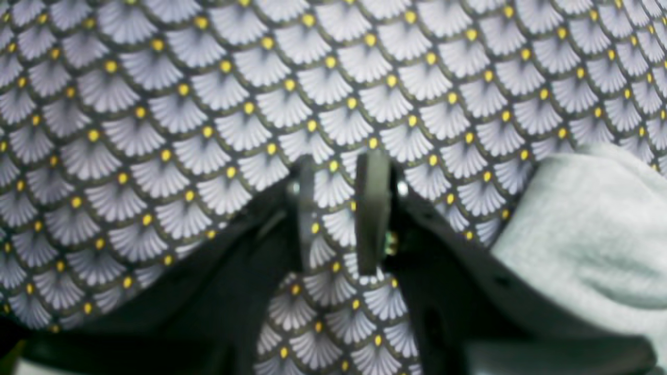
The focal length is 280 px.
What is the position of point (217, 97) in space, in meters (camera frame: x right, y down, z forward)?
(-0.072, -0.054, 0.166)

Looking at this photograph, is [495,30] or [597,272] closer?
[597,272]

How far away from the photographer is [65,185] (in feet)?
0.53

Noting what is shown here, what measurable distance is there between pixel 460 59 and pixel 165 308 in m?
0.19

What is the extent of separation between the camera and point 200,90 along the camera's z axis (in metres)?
0.17

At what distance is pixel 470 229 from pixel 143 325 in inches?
6.90

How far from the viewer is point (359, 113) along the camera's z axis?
6.76 inches

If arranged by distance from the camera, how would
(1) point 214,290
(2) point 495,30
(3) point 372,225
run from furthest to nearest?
(2) point 495,30 > (3) point 372,225 > (1) point 214,290

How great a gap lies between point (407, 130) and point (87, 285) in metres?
0.21

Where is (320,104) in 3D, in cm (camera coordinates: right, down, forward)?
(-1.1, -5.1, 17.0)

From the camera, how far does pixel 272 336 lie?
174mm

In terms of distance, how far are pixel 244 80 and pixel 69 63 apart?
0.323 ft

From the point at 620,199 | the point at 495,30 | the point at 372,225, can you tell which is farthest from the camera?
the point at 495,30

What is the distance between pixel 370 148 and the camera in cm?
17.3

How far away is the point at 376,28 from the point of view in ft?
0.56

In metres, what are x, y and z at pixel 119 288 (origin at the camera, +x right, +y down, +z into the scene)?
(-0.129, 0.058, 0.165)

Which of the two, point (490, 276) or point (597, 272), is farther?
point (597, 272)

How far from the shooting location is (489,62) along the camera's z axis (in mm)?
176

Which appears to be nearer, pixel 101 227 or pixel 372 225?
pixel 372 225

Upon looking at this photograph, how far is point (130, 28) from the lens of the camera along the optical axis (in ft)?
0.52

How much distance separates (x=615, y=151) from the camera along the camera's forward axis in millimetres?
153

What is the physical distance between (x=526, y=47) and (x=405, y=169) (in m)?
0.11

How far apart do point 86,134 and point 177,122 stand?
51 mm
